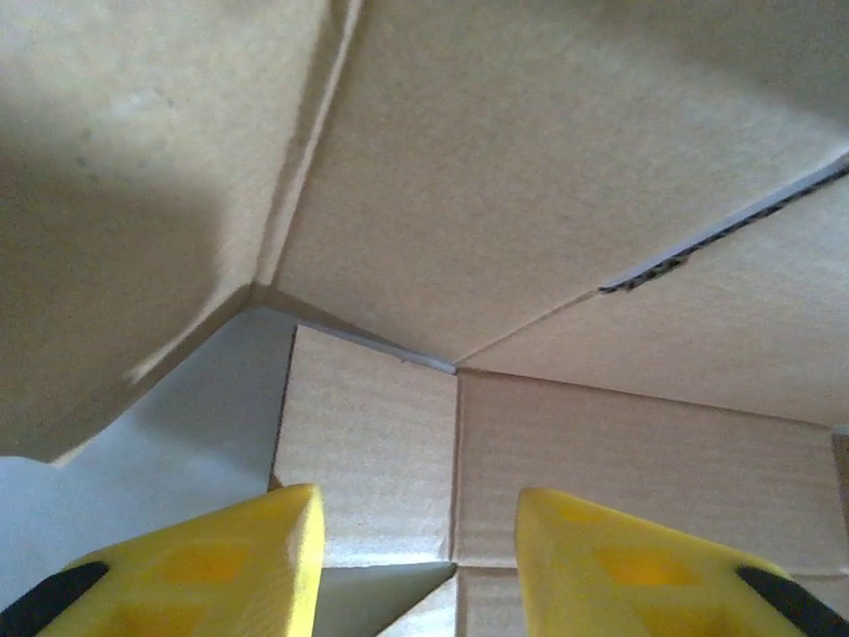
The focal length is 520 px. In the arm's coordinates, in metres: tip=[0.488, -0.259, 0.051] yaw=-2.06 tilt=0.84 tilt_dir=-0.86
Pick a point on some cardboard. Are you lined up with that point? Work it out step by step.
Cardboard: pixel (366, 430)
Going straight down, the gripper lands at: (369, 508)
Gap right in the image ≈ -0.001 m
Gap up in the image ≈ 0.017 m
Image right, in the arm's axes = (cos(yaw), sin(yaw)) = (cos(-2.06), sin(-2.06)) = (-0.470, -0.883)
Image up, in the arm's axes = (-sin(yaw), cos(yaw)) = (0.883, -0.470)
Move = gap right * image right + gap up * image up = -0.001 * (-0.470, -0.883) + 0.017 * (0.883, -0.470) = (0.015, -0.007) m
New position = tip + move = (0.488, -0.259) + (0.015, -0.007) = (0.503, -0.266) m
Distance to move = sqrt(0.015^2 + (-0.007)^2) = 0.017 m
Lined up (within 0.02 m)? 0.017 < 0.02, so yes
